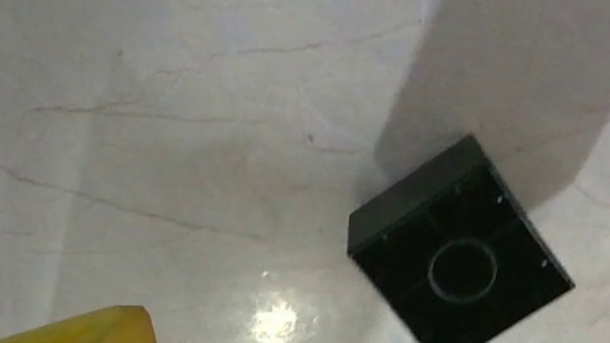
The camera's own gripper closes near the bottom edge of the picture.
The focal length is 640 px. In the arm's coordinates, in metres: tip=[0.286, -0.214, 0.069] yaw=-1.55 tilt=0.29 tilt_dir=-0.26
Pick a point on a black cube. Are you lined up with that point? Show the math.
Black cube: at (460, 252)
Spot straight below the gripper: (385, 259)
Gap right in the picture ≈ 0.014 m
Gap up in the picture ≈ 0.002 m
Picture right, in the arm's axes = (cos(yaw), sin(yaw)) = (cos(-1.55), sin(-1.55)) = (0.021, -1.000)
Picture up, in the arm's axes = (-sin(yaw), cos(yaw)) = (1.000, 0.021)
Move = gap right × picture right + gap up × picture up = 0.014 × (0.021, -1.000) + 0.002 × (1.000, 0.021) = (0.002, -0.014) m
Goal = tip + move = (0.286, -0.214) + (0.002, -0.014) = (0.288, -0.228) m
Length of the move = √(0.002² + (-0.014)²) = 0.014 m
Lined up (within 0.02 m)? 0.014 < 0.02, so yes
